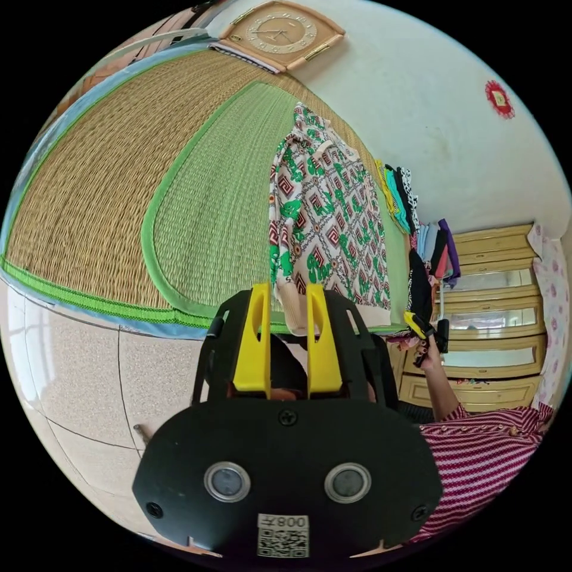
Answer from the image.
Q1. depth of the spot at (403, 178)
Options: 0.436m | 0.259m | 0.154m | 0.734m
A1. 0.734m

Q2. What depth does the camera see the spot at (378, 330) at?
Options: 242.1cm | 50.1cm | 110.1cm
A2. 50.1cm

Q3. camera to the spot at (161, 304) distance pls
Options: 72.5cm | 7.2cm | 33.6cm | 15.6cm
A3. 15.6cm

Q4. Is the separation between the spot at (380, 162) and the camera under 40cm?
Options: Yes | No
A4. No

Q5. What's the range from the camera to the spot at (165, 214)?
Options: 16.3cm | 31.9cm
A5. 16.3cm

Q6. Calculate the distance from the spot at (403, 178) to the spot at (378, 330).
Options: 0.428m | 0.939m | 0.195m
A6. 0.939m

